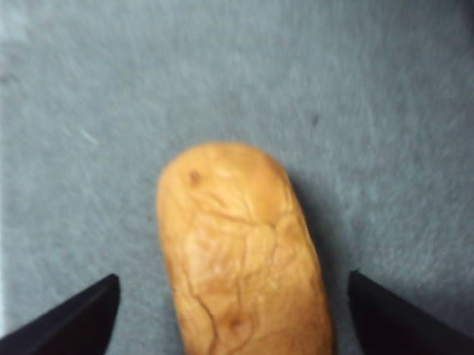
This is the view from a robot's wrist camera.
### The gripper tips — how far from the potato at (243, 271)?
Estimated at 19 millimetres.

